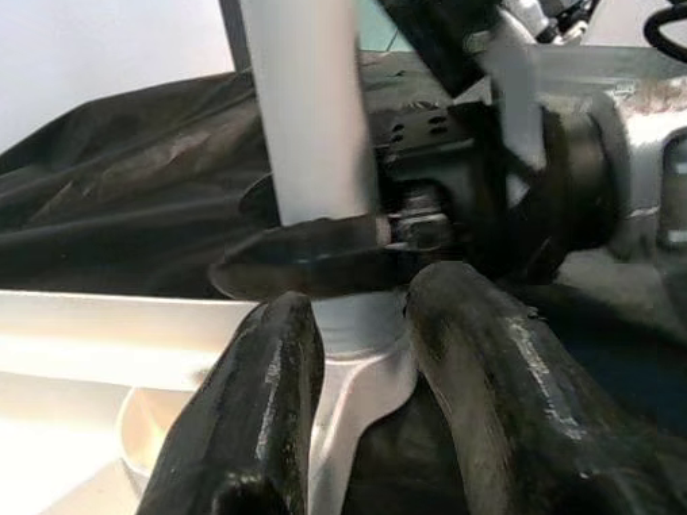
What's the camera depth reading for the spot at (x=258, y=35) (mm)? Approx. 170 mm
What's the camera depth reading for the spot at (x=0, y=188) (mm)? Approx. 450 mm
What's the camera depth reading for the spot at (x=33, y=323) (mm)? Approx. 265 mm
What's the camera depth reading for the spot at (x=441, y=239) (mm)? Approx. 182 mm
